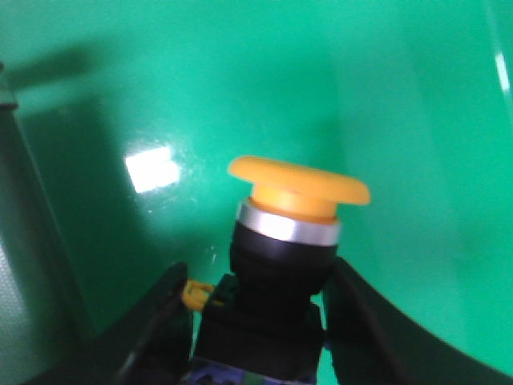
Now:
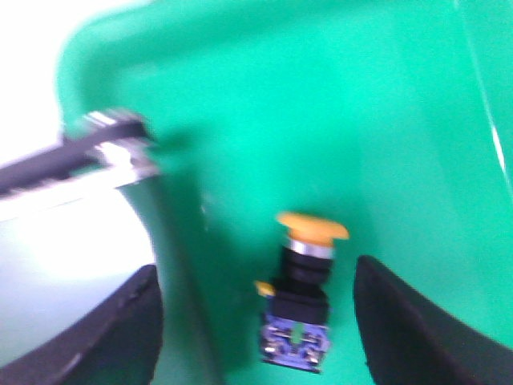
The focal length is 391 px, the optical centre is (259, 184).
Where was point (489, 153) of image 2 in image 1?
[479, 61]
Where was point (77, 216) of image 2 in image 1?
out of view
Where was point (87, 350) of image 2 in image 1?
on the gripper
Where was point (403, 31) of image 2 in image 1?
out of view
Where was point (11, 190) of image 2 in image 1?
out of view
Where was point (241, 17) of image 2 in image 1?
out of view
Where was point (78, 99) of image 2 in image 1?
out of view
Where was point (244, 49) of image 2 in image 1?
out of view
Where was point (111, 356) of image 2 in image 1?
on the gripper
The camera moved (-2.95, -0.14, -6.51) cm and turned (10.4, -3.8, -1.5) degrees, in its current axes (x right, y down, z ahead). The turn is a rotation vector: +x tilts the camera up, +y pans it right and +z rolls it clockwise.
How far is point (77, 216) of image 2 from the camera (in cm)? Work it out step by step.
Match in image 1: out of view, so can't triangulate
Depth by eye ≈ 17.2 cm
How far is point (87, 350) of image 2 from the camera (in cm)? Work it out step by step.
Match in image 1: it moves with the camera, so can't triangulate
Depth by eye ≈ 7.2 cm
